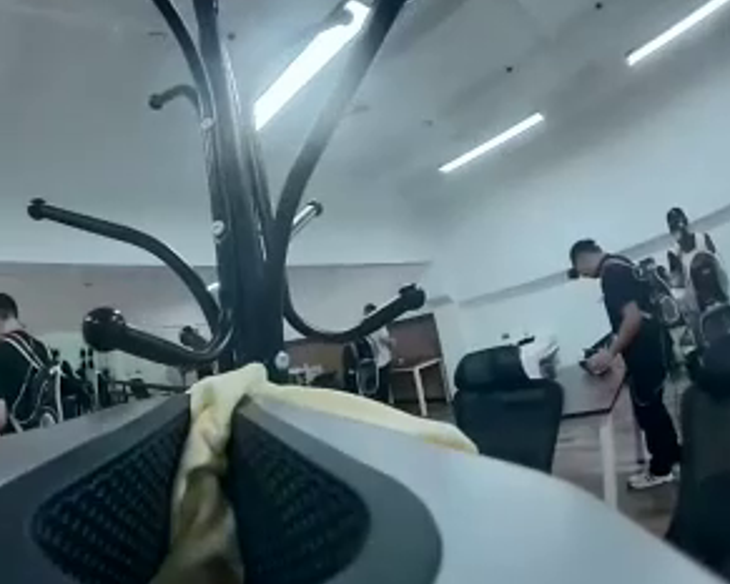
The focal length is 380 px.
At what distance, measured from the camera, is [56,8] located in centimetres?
143.5

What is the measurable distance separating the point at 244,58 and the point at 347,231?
2370 mm

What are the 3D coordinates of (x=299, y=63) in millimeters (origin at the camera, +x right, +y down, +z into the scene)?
(-288, -1240, 1832)

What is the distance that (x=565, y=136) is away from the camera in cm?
411.8

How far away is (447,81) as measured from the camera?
11.082 ft

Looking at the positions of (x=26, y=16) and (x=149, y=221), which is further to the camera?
(x=149, y=221)

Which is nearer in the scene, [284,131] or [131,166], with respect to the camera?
[131,166]

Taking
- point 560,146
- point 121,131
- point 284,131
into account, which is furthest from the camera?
point 560,146

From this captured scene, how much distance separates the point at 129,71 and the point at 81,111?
0.640 m

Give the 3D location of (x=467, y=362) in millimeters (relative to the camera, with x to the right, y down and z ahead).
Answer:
(452, 307, 1767)

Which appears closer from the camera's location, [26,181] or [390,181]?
[26,181]

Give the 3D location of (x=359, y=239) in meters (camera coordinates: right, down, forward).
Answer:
(-0.046, -0.622, 4.637)

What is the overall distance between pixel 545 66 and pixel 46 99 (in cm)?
467.3

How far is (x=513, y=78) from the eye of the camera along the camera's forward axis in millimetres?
3542

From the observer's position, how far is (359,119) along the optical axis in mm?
3614

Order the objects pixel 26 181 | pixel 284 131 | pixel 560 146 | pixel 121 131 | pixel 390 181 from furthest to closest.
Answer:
pixel 390 181
pixel 560 146
pixel 284 131
pixel 121 131
pixel 26 181

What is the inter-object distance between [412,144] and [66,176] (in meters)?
3.701

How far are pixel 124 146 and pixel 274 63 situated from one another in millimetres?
1539

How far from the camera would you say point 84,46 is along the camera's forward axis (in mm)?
1802

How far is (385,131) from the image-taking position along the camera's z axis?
3953 mm

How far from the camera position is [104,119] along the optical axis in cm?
251.9

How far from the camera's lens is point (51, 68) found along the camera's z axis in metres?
1.825

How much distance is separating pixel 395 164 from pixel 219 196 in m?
4.728
